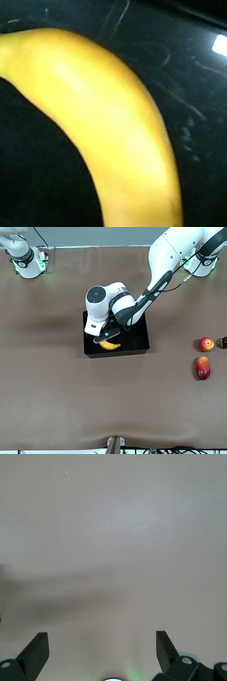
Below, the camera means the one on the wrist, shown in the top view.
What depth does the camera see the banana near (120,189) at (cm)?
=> 16.9 cm
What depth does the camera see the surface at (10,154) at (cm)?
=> 21.3 cm
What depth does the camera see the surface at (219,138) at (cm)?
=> 20.9 cm
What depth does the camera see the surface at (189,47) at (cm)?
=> 20.4 cm
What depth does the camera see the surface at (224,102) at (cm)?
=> 20.7 cm
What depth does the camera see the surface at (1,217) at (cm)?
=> 21.8 cm
